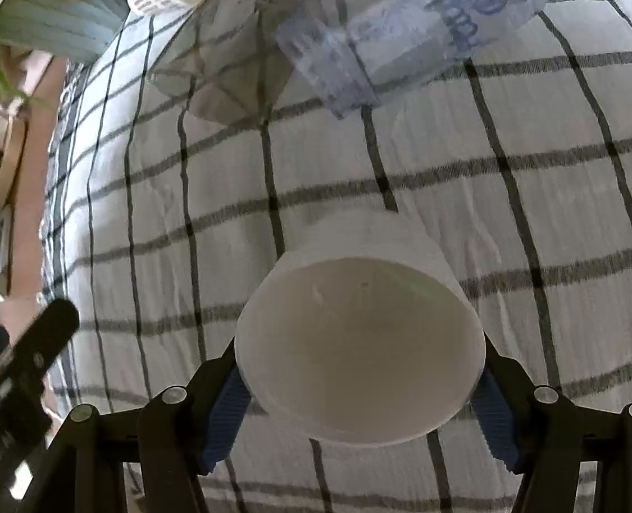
Between the spot at (144, 252) and the spot at (595, 44), the one more in the foreground is the spot at (595, 44).
By my estimate, the spot at (122, 133) is 10 inches from the camera.
The camera's distance to the spot at (627, 227) comes out to 4 inches.
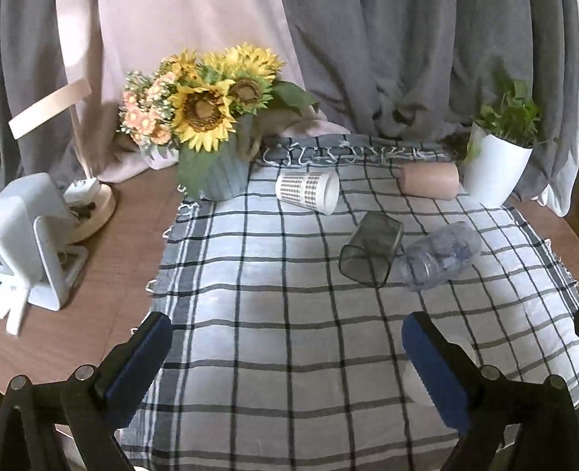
Between the spot at (127, 378) and the spot at (120, 185), the one more in the foreground is the spot at (127, 378).
By my estimate, the spot at (72, 145) is 22 inches from the camera.
The camera's distance to the spot at (310, 265) comes out to 15 inches.
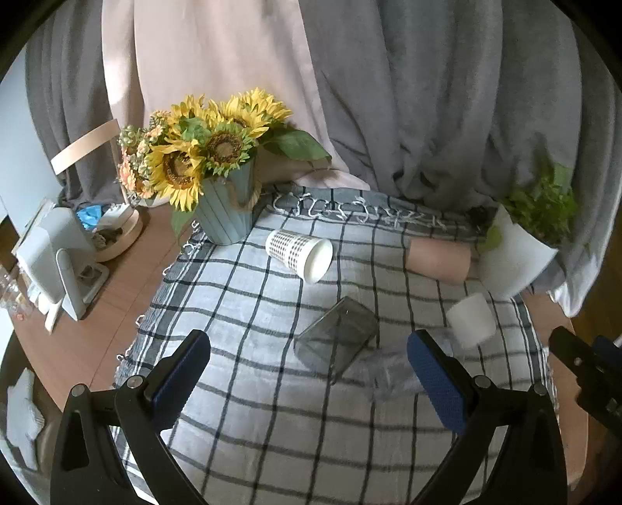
Between the spot at (464, 247) and the spot at (264, 405), the one more in the foreground is the spot at (264, 405).
By my estimate, the spot at (217, 188) is 13 inches from the camera.
The camera's distance to the spot at (387, 312) comes out to 13 inches.
